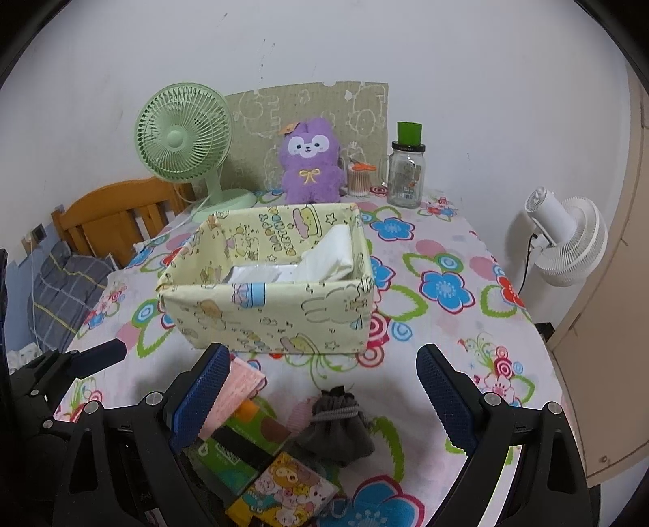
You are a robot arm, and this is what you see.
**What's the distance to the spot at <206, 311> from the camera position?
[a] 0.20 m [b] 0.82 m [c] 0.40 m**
[a]

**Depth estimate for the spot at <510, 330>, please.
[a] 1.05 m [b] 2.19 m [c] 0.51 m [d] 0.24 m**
[d]

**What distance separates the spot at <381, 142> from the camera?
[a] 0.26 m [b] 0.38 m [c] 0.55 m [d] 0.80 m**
[c]

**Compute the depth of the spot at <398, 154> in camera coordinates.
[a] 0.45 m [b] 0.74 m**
[a]

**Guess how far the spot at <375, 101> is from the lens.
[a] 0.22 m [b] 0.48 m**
[b]

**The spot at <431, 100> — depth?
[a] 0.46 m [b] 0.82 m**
[a]

